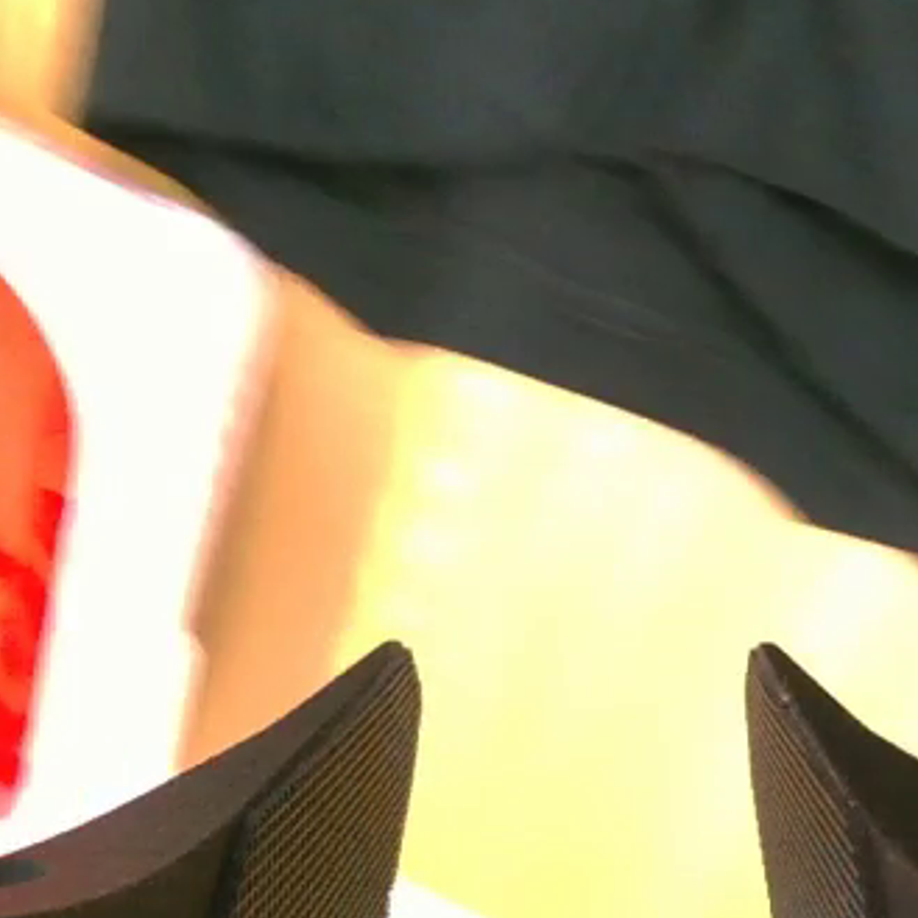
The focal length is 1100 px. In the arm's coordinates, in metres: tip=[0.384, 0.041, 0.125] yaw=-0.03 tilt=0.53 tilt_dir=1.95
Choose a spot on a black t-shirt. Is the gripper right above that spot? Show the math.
Black t-shirt: pixel (841, 132)
Spot straight below the gripper: (705, 419)
Offset right in the picture ≈ 0.026 m
Offset up in the picture ≈ 0.062 m
Picture right, in the arm's axes = (cos(yaw), sin(yaw)) = (cos(-0.03), sin(-0.03)) = (1.000, -0.030)
Picture up, in the arm's axes = (-sin(yaw), cos(yaw)) = (0.030, 1.000)
Move = offset right × picture right + offset up × picture up = 0.026 × (1.000, -0.030) + 0.062 × (0.030, 1.000) = (0.028, 0.061) m
Goal = tip + move = (0.384, 0.041) + (0.028, 0.061) = (0.412, 0.102) m
Length of the move = √(0.028² + 0.061²) = 0.067 m
Lined up (within 0.02 m)? 0.067 ≥ 0.02, so no
